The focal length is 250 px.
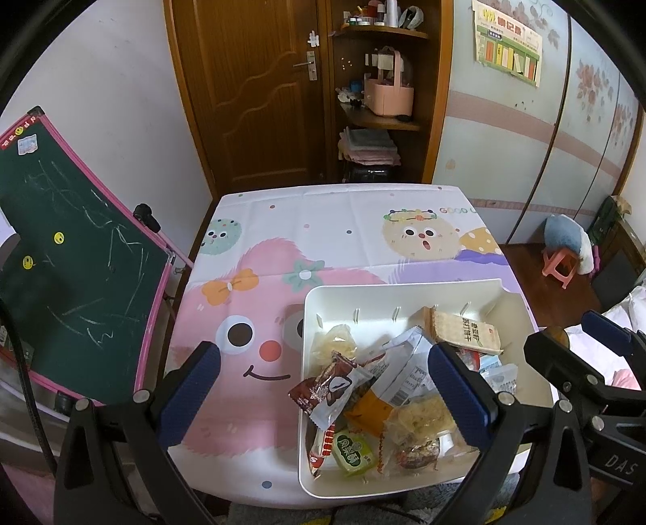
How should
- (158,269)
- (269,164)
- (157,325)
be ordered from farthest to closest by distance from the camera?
(269,164), (157,325), (158,269)

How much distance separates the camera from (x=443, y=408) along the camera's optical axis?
22.2 centimetres

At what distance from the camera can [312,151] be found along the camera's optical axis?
149.4 cm

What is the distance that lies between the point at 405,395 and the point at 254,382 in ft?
0.676

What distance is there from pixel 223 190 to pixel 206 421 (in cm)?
170.9

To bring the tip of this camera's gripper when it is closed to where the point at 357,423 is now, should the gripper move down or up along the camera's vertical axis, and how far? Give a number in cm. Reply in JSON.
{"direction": "down", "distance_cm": 12.6}

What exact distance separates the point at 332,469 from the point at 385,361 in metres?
0.155

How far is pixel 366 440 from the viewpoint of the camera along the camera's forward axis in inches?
9.90

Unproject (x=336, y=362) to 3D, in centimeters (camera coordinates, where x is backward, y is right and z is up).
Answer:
(-24.7, 1.6, -9.3)

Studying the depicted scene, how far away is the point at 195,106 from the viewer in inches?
44.69

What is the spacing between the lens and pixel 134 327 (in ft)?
1.575

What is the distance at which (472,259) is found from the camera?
0.435 meters

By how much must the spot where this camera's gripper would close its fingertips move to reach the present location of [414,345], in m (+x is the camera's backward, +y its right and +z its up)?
(-0.104, 0.096, -0.038)

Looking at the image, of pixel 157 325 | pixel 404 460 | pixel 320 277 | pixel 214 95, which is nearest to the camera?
pixel 404 460

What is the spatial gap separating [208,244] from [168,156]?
980 mm

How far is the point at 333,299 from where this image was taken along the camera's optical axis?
1.070ft

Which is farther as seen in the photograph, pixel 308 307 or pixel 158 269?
pixel 158 269

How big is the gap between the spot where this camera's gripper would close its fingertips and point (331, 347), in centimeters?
17.2

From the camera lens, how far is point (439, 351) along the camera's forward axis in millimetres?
98

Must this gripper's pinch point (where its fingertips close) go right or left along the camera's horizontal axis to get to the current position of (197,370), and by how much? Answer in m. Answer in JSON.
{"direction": "left", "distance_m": 0.049}

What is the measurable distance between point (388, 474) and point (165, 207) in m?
1.370

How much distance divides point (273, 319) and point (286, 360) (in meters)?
0.073

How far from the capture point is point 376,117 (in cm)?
90.3

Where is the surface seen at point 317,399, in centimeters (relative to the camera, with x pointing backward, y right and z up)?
(-22.2, -0.4, -12.3)

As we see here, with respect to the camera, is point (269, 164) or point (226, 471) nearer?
point (226, 471)

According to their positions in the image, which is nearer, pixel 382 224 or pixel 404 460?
pixel 404 460

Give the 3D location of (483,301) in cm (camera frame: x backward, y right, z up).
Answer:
(-33.5, 25.9, -4.4)
